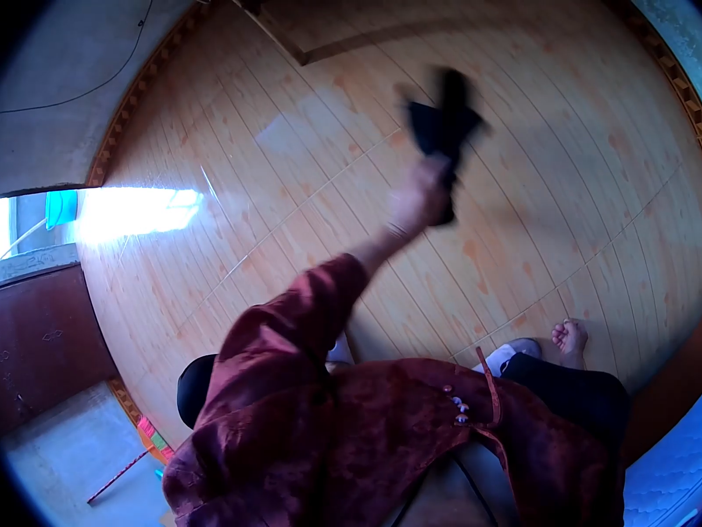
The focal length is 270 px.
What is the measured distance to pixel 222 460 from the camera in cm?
13.6

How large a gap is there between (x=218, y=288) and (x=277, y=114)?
530 millimetres

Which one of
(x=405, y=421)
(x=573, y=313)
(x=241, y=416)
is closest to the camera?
(x=241, y=416)

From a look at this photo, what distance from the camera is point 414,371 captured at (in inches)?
11.86

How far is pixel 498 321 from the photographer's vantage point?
0.546 m

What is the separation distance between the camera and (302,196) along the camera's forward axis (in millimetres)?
629

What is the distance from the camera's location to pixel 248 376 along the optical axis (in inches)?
8.96

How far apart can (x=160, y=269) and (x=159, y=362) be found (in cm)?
46.5

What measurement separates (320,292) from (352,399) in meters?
0.135

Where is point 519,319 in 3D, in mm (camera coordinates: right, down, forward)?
(391, 132, 532)

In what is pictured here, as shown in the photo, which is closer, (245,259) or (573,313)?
(573,313)

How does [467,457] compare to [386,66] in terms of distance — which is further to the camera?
[386,66]

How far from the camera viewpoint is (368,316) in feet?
2.063

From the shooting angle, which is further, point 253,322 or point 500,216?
point 500,216

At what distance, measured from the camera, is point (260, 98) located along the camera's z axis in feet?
2.021

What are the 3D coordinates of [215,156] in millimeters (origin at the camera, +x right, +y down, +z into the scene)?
(-409, -314, 685)

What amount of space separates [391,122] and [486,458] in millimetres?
615

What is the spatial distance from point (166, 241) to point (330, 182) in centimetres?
66.2

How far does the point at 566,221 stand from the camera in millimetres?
462

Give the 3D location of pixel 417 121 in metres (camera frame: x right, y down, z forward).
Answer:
(0.108, -0.241, 0.404)

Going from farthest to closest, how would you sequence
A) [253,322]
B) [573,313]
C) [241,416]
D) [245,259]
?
[245,259], [573,313], [253,322], [241,416]

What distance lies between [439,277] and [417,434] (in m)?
0.406

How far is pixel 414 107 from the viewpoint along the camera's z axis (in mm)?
402
